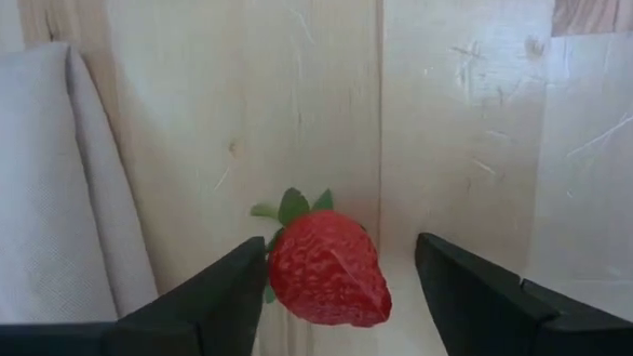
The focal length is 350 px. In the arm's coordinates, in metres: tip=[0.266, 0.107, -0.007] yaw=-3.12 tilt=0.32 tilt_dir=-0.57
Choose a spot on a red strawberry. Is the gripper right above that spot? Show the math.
Red strawberry: at (324, 268)
Spot straight below the gripper: (343, 248)
Error right in the image ≈ -0.001 m
Error up in the image ≈ 0.001 m
Image right, in the arm's axes = (cos(yaw), sin(yaw)) = (cos(-3.12), sin(-3.12)) = (-1.000, -0.022)
Image up, in the arm's axes = (-sin(yaw), cos(yaw)) = (0.022, -1.000)
Move = error right × image right + error up × image up = -0.001 × (-1.000, -0.022) + 0.001 × (0.022, -1.000) = (0.001, -0.001) m
New position = tip + move = (0.266, 0.107) + (0.001, -0.001) = (0.267, 0.106) m
Distance to move = √(0.001² + (-0.001)²) = 0.001 m
Lined up (within 0.02 m)? 0.001 < 0.02, so yes
